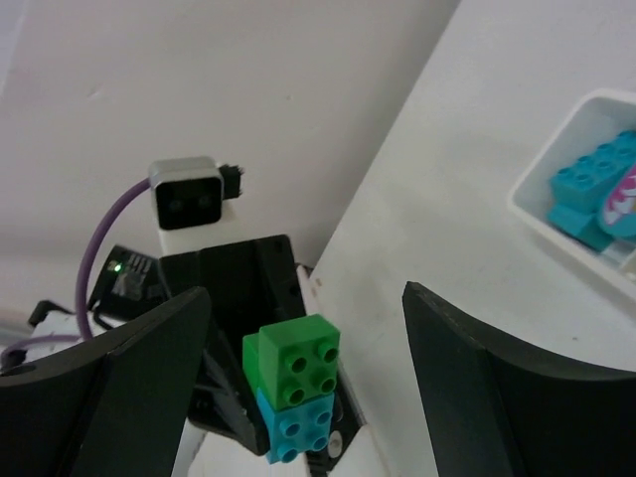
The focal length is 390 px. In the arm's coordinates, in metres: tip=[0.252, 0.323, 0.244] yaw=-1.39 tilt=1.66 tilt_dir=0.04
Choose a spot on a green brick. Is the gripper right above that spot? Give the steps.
Green brick: at (295, 362)
Where the gripper would land: (634, 428)
Offset right in the picture ≈ -0.037 m
Offset up in the picture ≈ -0.004 m
Picture right, in the arm's axes = (cos(yaw), sin(yaw)) = (cos(-1.39), sin(-1.39)) = (0.180, -0.984)
Picture up, in the arm's axes = (-sin(yaw), cos(yaw)) = (0.984, 0.180)
Move = offset right × picture right + offset up × picture up = -0.037 × (0.180, -0.984) + (-0.004) × (0.984, 0.180) = (-0.011, 0.036) m
New position = tip + move = (0.252, 0.323) + (-0.011, 0.036) = (0.241, 0.359) m
Distance to move = √((-0.011)² + 0.036²) = 0.038 m
Lined up (within 0.02 m)? 0.038 ≥ 0.02, so no
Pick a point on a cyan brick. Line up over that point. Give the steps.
Cyan brick: at (295, 427)
Where the gripper would land: (634, 428)
Offset right in the picture ≈ -0.064 m
Offset up in the picture ≈ -0.020 m
Picture right, in the arm's axes = (cos(yaw), sin(yaw)) = (cos(-1.39), sin(-1.39)) = (0.180, -0.984)
Picture up, in the arm's axes = (-sin(yaw), cos(yaw)) = (0.984, 0.180)
Move = offset right × picture right + offset up × picture up = -0.064 × (0.180, -0.984) + (-0.020) × (0.984, 0.180) = (-0.031, 0.059) m
New position = tip + move = (0.252, 0.323) + (-0.031, 0.059) = (0.221, 0.382) m
Distance to move = √((-0.031)² + 0.059²) = 0.067 m
Lined up already (within 0.02 m)? 0.067 ≥ 0.02, so no
